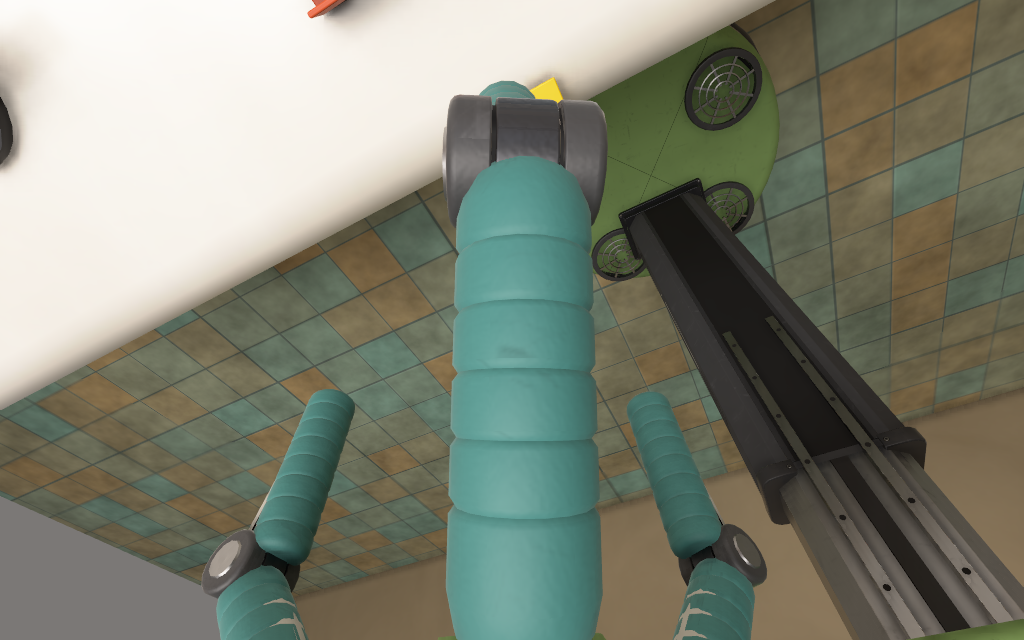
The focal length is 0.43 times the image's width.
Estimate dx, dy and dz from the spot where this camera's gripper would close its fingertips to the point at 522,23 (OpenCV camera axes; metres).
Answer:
(0.010, -0.162, 0.116)

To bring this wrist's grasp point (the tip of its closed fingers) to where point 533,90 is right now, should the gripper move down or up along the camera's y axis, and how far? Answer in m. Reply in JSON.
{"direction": "up", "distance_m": 0.136}

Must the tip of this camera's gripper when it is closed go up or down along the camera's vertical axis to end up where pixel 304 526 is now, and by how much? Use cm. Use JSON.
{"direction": "down", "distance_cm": 4.6}

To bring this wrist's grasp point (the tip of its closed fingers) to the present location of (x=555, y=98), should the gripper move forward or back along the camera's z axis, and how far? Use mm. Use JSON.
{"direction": "forward", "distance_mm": 138}

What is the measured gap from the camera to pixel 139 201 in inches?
11.81

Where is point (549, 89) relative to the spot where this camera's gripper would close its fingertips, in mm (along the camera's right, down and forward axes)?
(26, -136, 135)

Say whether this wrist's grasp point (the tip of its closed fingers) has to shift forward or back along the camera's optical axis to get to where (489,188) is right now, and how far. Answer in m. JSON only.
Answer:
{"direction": "back", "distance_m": 0.088}

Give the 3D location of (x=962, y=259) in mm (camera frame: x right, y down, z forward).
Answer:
(1340, -180, 1370)

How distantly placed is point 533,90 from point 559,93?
0.01 metres

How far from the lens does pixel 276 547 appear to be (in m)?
0.10

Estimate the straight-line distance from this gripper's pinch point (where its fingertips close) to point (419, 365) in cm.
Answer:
146.5

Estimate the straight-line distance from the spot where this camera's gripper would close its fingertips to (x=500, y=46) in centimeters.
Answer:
19.6

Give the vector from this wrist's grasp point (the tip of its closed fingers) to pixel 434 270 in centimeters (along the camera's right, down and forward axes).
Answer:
(-21.9, -14.6, 119.7)

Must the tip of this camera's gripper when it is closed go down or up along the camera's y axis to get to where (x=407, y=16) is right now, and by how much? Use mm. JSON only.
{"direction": "up", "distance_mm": 164}

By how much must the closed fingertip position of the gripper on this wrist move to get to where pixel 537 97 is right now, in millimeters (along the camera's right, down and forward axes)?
(19, -133, 137)

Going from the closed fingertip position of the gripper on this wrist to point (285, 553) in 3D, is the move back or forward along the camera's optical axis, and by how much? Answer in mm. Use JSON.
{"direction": "back", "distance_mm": 25}

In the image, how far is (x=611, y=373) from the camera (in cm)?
161.1

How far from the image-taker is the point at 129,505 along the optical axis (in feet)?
6.58
